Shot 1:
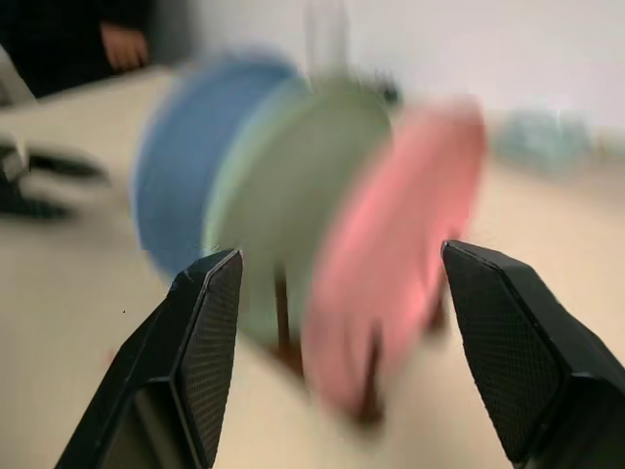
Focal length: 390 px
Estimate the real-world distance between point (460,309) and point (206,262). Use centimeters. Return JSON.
{"value_cm": 6.1}
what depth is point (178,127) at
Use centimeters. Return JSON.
{"value_cm": 24.7}
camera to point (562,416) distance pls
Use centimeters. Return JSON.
{"value_cm": 6.0}
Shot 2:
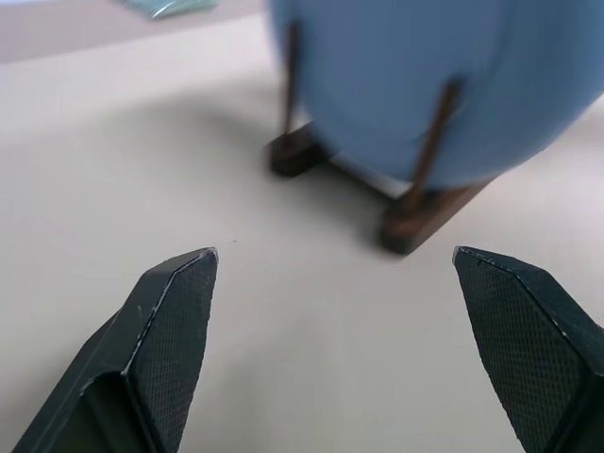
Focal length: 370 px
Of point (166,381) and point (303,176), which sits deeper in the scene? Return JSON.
{"value": "point (303,176)"}
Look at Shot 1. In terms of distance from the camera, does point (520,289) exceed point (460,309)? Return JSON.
{"value": false}
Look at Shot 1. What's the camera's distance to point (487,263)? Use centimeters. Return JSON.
{"value_cm": 8.0}
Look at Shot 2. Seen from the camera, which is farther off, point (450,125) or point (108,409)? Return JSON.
{"value": "point (450,125)"}
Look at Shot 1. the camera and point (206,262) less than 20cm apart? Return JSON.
{"value": true}
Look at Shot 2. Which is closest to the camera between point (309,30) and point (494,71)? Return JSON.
{"value": "point (494,71)"}
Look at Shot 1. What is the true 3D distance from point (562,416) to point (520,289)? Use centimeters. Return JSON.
{"value_cm": 2.1}
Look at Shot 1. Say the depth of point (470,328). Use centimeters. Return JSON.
{"value_cm": 8.8}
